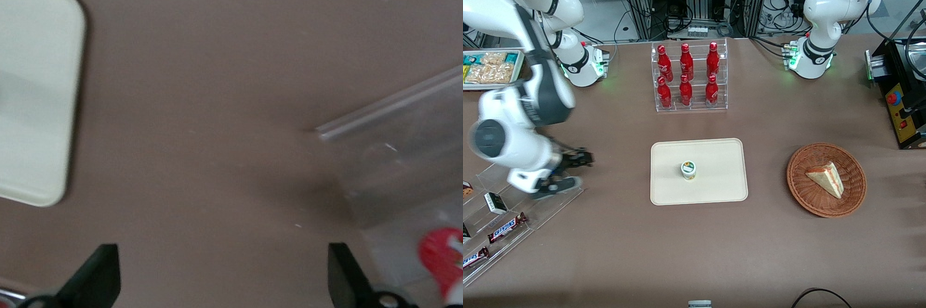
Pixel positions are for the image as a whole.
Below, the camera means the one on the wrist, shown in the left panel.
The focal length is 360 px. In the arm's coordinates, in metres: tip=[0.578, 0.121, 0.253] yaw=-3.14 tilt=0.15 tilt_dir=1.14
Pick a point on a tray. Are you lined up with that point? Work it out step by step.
Tray: at (17, 113)
Where the gripper would land: (255, 109)
Gap right in the picture ~ -0.284 m
Gap up in the picture ~ -0.003 m
Picture right, in the arm's axes = (cos(yaw), sin(yaw)) = (cos(-3.14), sin(-3.14)) = (-1.000, -0.002)
Picture up, in the arm's axes = (-sin(yaw), cos(yaw)) = (0.002, -1.000)
Move = gap right * picture right + gap up * picture up = -0.284 * (-1.000, -0.002) + (-0.003) * (0.002, -1.000) = (0.284, 0.004) m
Goal = tip + move = (0.578, 0.121) + (0.284, 0.004) = (0.862, 0.125) m
Length of the move = sqrt(0.284**2 + 0.004**2) = 0.284 m
Lined up (within 0.02 m)? 0.284 >= 0.02, so no
